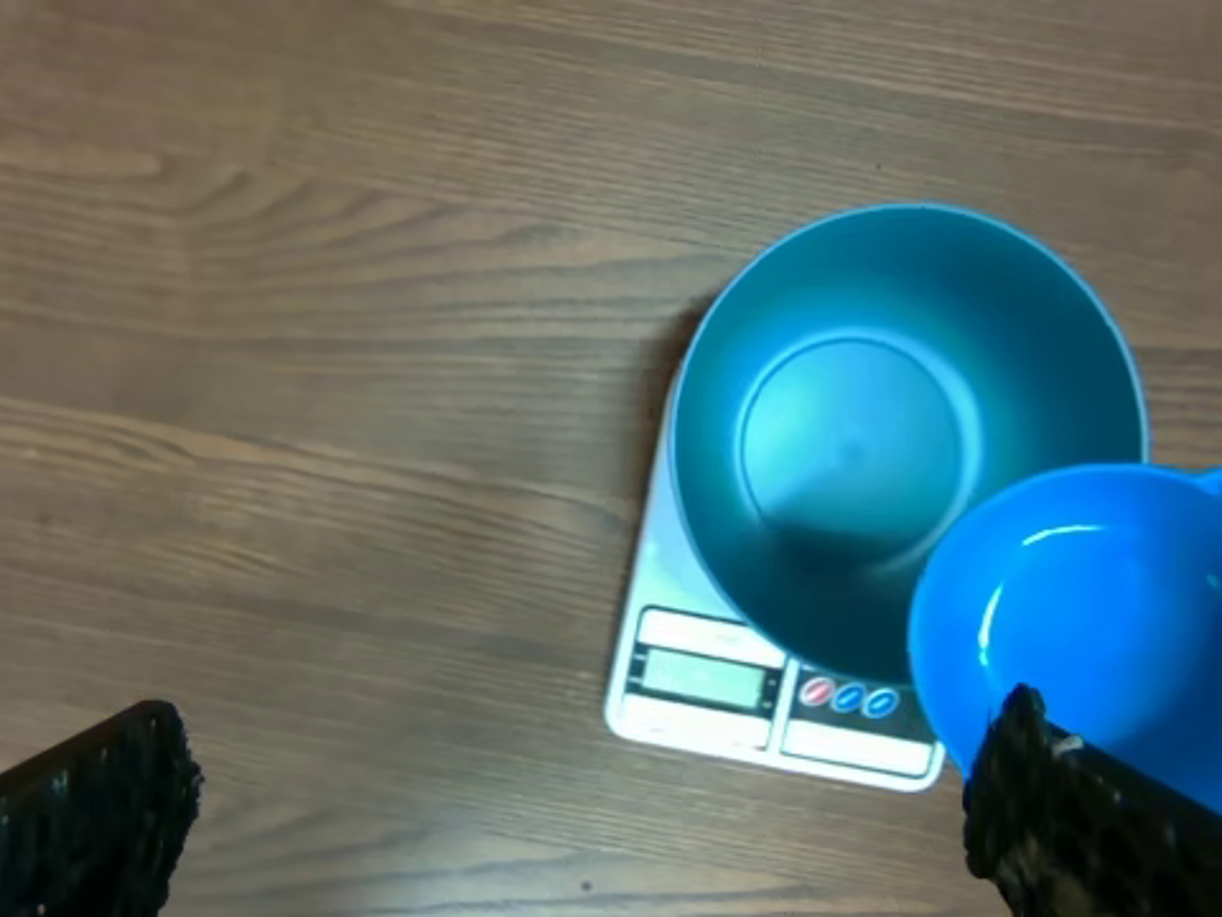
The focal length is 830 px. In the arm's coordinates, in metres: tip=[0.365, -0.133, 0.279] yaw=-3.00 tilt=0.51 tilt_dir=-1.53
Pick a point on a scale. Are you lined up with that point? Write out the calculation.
Scale: pixel (711, 696)
Spot straight below the gripper: (560, 565)
Error right in the image: about 0.067 m
Error up in the image: about -0.056 m
Image right, in the arm's axes = (cos(yaw), sin(yaw)) = (cos(-3.00), sin(-3.00)) = (-0.990, -0.141)
Image up, in the arm's axes = (-sin(yaw), cos(yaw)) = (0.141, -0.990)
Move = error right * image right + error up * image up = 0.067 * (-0.990, -0.141) + (-0.056) * (0.141, -0.990) = (-0.074, 0.046) m
Goal = tip + move = (0.365, -0.133) + (-0.074, 0.046) = (0.291, -0.087) m
Length of the move = sqrt((-0.074)^2 + 0.046^2) = 0.087 m
Lined up (within 0.02 m)? 0.087 >= 0.02, so no
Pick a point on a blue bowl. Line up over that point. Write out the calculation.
Blue bowl: pixel (910, 373)
Spot straight below the gripper: (560, 565)
Error right in the image: about 0.145 m
Error up in the image: about 0.083 m
Image right, in the arm's axes = (cos(yaw), sin(yaw)) = (cos(-3.00), sin(-3.00)) = (-0.990, -0.141)
Image up, in the arm's axes = (-sin(yaw), cos(yaw)) = (0.141, -0.990)
Move = error right * image right + error up * image up = 0.145 * (-0.990, -0.141) + 0.083 * (0.141, -0.990) = (-0.132, -0.103) m
Goal = tip + move = (0.365, -0.133) + (-0.132, -0.103) = (0.233, -0.236) m
Length of the move = sqrt((-0.132)^2 + (-0.103)^2) = 0.167 m
Lined up before moving (within 0.02 m)? 0.167 >= 0.02, so no
